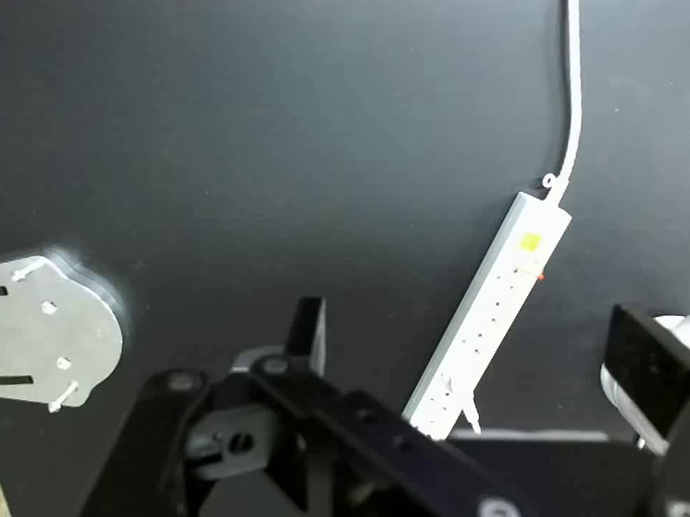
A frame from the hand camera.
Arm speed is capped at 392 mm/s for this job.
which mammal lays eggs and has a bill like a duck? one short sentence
That's the platypus.
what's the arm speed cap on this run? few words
392 mm/s
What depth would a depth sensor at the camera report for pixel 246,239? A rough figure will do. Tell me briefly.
Depth: 23 inches.
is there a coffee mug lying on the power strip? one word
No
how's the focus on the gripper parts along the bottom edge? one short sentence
The gripper parts look a bit soft and blurry.
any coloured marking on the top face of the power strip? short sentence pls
Yes, there's a small yellow patch near the end where the cable comes in.
